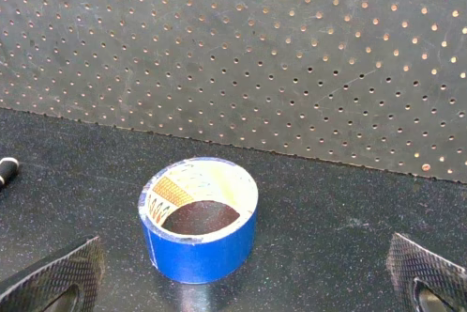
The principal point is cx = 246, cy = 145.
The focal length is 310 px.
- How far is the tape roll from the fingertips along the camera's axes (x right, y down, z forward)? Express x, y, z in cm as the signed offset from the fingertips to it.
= (-3.5, 4.6, 10.9)
